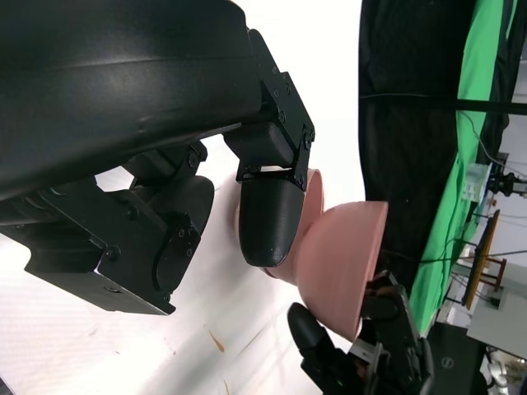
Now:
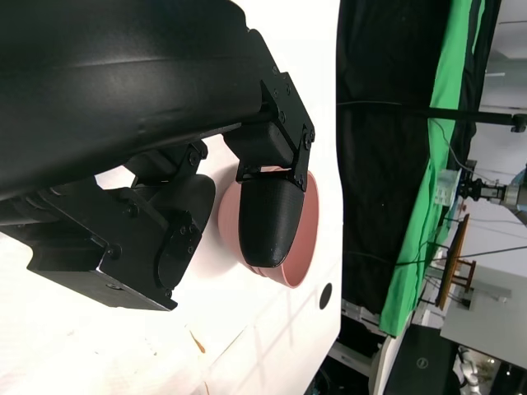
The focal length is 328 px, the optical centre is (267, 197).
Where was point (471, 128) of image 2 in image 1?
[503, 120]
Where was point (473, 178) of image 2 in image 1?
[504, 173]
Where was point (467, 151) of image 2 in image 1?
[498, 144]
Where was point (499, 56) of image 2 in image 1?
out of view
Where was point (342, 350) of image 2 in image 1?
[364, 346]
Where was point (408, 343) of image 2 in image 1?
[433, 342]
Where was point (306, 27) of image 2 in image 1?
[327, 19]
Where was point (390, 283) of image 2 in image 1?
[414, 281]
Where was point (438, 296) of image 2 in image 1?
[465, 295]
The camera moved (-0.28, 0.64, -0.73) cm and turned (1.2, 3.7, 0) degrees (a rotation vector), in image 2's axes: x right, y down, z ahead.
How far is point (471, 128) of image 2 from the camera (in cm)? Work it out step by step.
Match in image 1: (503, 120)
Lens distortion: small
Without the rotation = (503, 120) rotated by (-1.2, -3.7, 0) degrees = (471, 130)
Parallax in y = 130 − 128 = 2 px, too small to triangulate
Depth by eye ≈ 131.0 cm
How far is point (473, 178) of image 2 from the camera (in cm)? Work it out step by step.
Match in image 1: (504, 173)
Lens distortion: small
Without the rotation = (504, 173) rotated by (-1.2, -3.7, 0) degrees = (473, 181)
Parallax in y = 181 − 178 = 3 px, too small to triangulate
Depth by eye ≈ 133.8 cm
